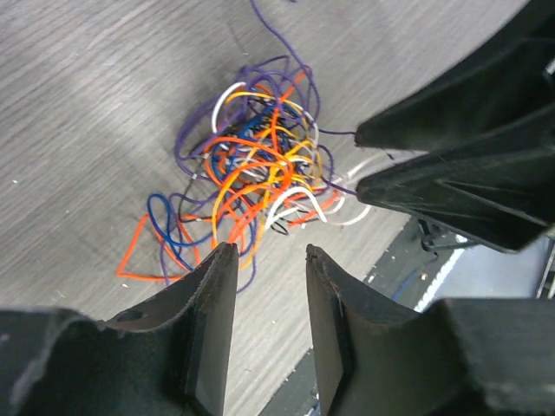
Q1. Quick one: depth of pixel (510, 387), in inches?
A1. 1.2 in

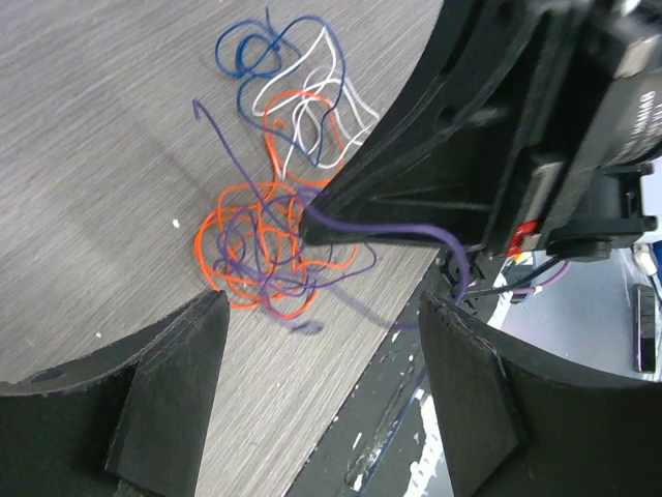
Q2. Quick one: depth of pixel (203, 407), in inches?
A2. 4.6 in

